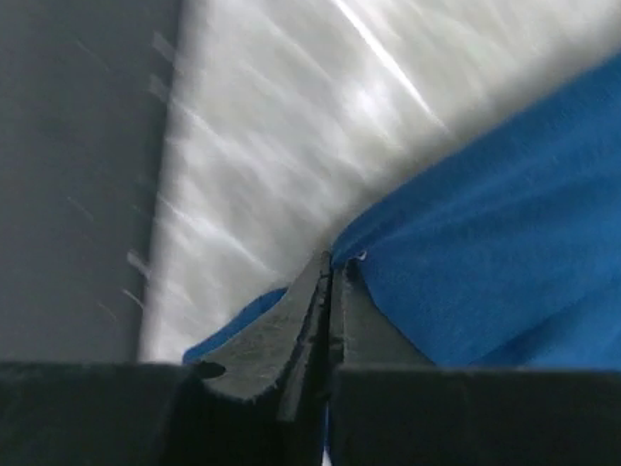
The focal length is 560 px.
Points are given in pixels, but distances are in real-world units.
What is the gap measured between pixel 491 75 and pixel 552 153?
2.5 centimetres

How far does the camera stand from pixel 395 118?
0.466ft

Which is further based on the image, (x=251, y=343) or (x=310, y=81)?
(x=310, y=81)

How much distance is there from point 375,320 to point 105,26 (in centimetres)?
10.0

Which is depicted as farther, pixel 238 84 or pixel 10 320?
pixel 10 320

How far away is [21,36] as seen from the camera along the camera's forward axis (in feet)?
0.466

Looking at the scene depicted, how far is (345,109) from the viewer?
143 millimetres

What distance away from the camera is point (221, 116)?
14.8 cm

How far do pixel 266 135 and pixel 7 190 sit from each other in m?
0.077

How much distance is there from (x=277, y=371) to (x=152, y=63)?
97 millimetres

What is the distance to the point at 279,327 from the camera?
96 mm

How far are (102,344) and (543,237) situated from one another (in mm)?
140

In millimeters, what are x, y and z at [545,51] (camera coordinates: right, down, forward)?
(57, -44, 129)

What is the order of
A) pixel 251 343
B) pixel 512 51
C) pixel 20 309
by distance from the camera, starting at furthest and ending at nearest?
1. pixel 20 309
2. pixel 512 51
3. pixel 251 343

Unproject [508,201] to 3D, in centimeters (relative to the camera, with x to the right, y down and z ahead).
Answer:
(5.3, -0.8, 14.6)

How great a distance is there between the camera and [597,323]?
159 millimetres

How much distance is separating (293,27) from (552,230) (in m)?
0.086

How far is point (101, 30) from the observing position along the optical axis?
13.9cm

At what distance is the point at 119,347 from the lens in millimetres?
187

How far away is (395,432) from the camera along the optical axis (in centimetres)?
3.2

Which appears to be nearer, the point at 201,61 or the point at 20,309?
the point at 201,61

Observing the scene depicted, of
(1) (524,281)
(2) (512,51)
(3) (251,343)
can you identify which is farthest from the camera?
(1) (524,281)

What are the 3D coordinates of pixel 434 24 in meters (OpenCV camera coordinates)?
(0.030, -0.050, 0.130)
